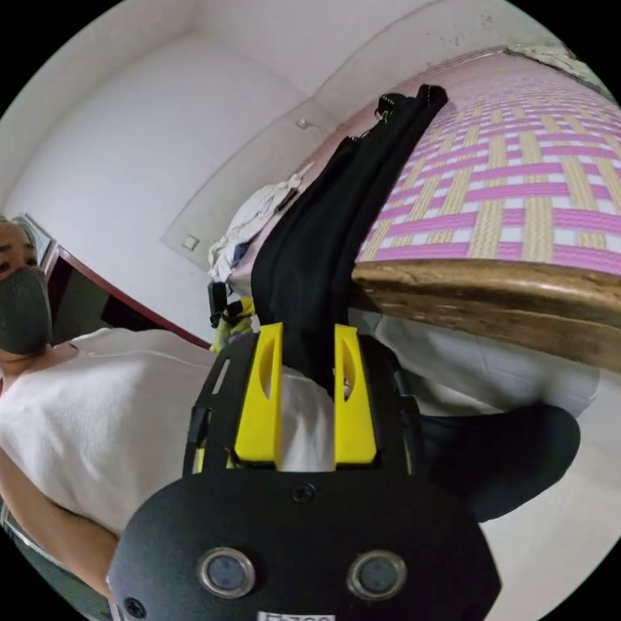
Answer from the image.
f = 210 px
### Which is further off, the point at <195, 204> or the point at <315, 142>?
The point at <315, 142>.

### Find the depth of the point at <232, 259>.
Around 90.7 cm.

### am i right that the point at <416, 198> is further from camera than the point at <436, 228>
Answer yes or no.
Yes.

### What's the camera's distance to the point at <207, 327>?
Around 147.5 cm.

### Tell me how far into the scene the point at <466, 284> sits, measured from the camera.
Around 8.8 cm.

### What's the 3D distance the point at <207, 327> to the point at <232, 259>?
Around 79.1 cm.

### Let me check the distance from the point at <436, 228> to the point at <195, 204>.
Around 162.7 cm.

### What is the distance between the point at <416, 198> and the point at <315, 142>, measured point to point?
Around 204.2 cm.

